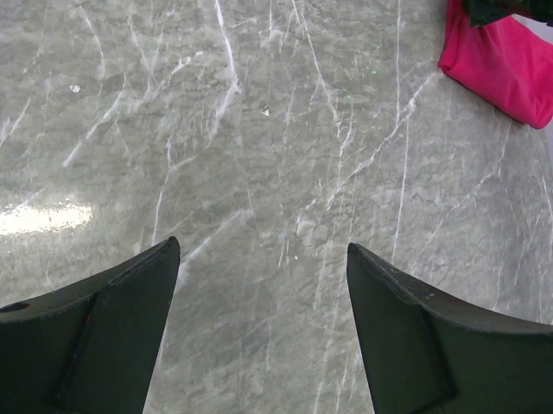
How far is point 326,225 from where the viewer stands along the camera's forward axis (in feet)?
1.25

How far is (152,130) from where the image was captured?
306 millimetres

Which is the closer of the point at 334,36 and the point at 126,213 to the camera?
the point at 126,213

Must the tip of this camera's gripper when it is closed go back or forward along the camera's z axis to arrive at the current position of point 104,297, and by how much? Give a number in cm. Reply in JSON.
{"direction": "back", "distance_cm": 6.3}

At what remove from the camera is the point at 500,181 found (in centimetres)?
55.4

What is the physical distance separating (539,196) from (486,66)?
267mm

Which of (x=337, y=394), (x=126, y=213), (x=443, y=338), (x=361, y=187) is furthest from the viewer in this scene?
(x=361, y=187)

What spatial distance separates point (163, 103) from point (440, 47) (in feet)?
1.44

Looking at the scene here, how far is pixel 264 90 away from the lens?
1.193ft

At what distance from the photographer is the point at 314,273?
0.37 meters

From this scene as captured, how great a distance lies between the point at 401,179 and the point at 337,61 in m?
0.17

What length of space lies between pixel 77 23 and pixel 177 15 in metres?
0.09

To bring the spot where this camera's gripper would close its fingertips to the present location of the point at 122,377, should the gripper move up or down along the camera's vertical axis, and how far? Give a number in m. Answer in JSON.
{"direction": "down", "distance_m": 0.031}

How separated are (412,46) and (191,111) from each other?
352 millimetres

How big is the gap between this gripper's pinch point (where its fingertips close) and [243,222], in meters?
0.19

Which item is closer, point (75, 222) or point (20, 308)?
point (20, 308)

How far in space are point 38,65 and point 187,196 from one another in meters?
0.16

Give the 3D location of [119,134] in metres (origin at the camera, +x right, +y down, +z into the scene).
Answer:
(-0.135, -0.065, 0.292)

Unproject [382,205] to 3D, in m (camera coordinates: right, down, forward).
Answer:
(0.135, -0.004, 0.425)

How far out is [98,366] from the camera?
84mm

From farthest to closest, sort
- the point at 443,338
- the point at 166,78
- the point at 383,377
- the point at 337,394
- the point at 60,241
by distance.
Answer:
the point at 337,394
the point at 166,78
the point at 60,241
the point at 383,377
the point at 443,338

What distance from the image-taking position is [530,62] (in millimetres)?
576

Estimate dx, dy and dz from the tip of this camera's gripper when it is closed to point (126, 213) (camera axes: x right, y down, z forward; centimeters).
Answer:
(-12.2, -1.4, 14.0)

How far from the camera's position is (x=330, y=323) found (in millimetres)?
372

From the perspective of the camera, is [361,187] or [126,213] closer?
[126,213]

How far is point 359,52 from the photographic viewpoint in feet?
1.43

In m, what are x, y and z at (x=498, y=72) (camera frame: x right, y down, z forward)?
(0.350, -0.214, 0.523)
